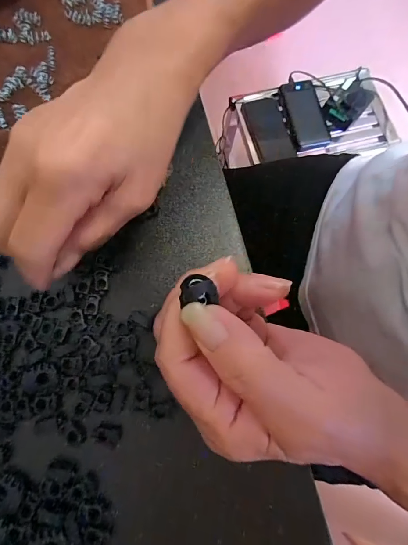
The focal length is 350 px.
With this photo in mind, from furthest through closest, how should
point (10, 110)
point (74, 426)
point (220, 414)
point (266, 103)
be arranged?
point (266, 103), point (10, 110), point (74, 426), point (220, 414)

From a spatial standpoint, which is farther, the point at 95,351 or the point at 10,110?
the point at 10,110

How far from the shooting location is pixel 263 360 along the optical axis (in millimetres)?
144

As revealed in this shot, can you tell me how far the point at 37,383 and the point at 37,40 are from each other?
0.259 m

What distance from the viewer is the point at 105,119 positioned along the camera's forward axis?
0.146 m

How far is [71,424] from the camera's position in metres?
0.208

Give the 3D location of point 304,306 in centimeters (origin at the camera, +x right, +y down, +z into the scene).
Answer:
(10.0, 3.2, 38.0)

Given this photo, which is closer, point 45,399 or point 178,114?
point 178,114

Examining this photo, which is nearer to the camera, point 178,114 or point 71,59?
point 178,114

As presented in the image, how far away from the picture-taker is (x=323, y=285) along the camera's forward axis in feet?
1.180

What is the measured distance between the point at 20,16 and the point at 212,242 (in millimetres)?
245

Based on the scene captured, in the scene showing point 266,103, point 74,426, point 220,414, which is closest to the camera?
point 220,414

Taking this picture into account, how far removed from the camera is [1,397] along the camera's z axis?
0.676 feet

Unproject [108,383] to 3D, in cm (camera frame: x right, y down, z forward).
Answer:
(-5.9, 6.6, 21.2)

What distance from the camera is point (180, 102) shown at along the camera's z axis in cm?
16.2

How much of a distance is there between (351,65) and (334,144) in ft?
1.754

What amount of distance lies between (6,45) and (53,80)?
0.055m

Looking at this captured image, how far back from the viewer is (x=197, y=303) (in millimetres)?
146

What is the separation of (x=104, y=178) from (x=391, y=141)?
30.85 inches

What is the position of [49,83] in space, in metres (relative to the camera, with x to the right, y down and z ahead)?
(-0.121, -0.147, 0.243)

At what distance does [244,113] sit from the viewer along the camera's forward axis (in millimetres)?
732

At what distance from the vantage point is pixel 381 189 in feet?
1.095

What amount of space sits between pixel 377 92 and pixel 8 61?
752 mm
